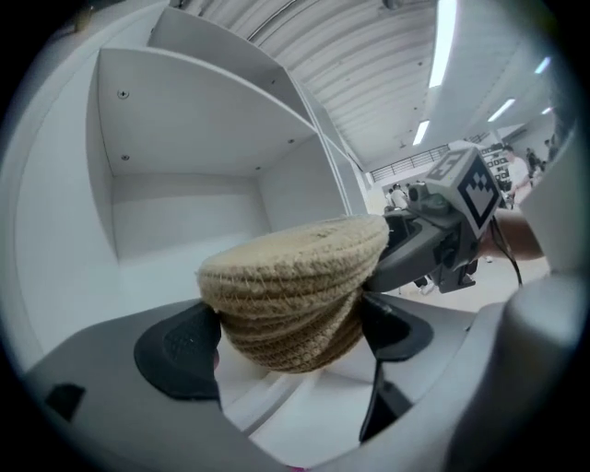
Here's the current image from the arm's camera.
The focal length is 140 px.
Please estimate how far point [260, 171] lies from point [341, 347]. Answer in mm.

432 mm.

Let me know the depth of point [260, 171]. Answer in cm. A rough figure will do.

39 cm.

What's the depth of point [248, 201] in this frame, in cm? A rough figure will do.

40 cm.

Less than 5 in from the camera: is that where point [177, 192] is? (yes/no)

No.

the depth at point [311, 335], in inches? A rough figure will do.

3 in.

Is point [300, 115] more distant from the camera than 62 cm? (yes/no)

No.

